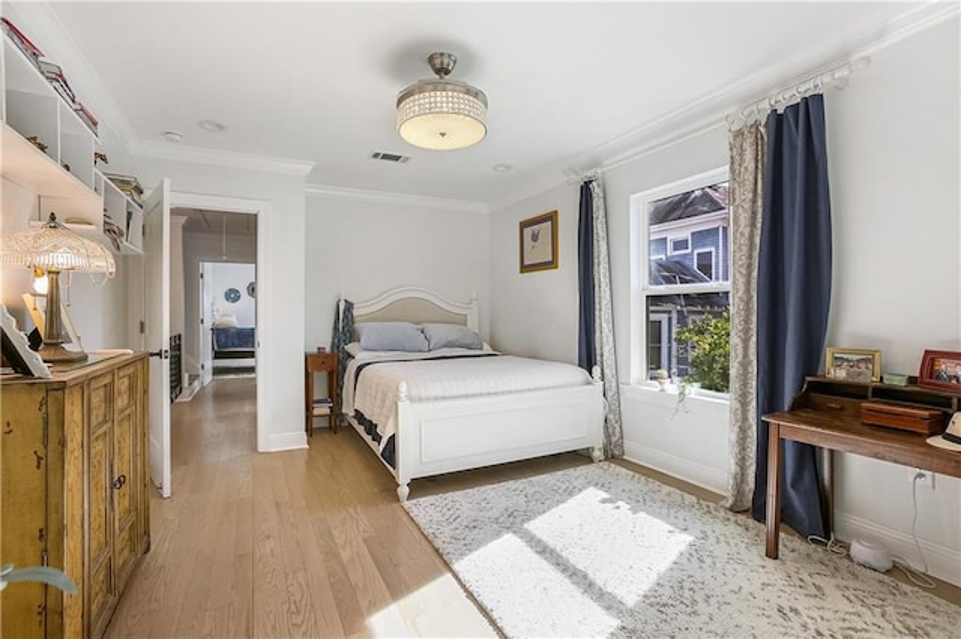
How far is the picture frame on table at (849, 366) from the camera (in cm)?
223.6
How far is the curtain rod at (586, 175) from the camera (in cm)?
392.4
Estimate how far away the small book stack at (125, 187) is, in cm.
301.8
